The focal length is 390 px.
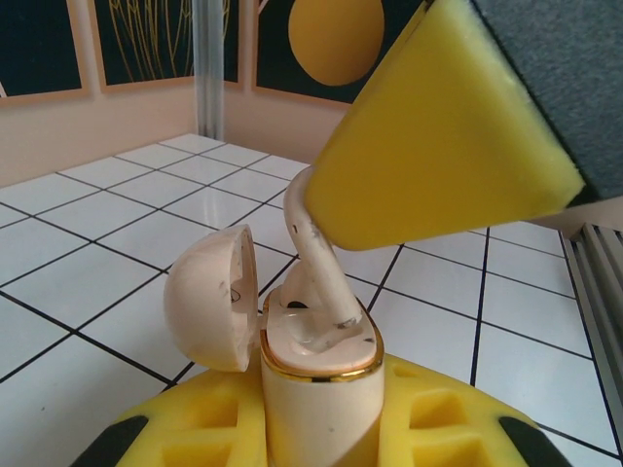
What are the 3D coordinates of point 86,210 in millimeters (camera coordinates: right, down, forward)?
(-278, -31, 476)

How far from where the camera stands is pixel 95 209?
0.481 m

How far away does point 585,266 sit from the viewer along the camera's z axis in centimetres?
51.7

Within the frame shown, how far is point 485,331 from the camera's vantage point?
36.1 centimetres

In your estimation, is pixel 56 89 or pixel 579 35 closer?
pixel 579 35

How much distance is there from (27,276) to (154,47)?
47.5 centimetres

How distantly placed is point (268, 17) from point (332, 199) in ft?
2.465

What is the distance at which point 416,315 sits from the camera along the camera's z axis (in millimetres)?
371

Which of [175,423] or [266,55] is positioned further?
[266,55]

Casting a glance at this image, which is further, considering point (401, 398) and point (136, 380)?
point (136, 380)

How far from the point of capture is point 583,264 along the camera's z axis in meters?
0.523

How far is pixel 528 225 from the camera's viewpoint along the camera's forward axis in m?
0.584

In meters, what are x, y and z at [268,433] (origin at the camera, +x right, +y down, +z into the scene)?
(-0.007, 0.034, 0.065)

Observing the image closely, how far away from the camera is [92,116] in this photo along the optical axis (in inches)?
23.36

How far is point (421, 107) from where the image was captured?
5.4cm

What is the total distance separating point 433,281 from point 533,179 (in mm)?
393

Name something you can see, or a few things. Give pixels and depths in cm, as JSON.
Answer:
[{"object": "pale peach plastic earbud", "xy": [320, 268], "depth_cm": 7.0}]

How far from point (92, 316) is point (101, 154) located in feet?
1.305
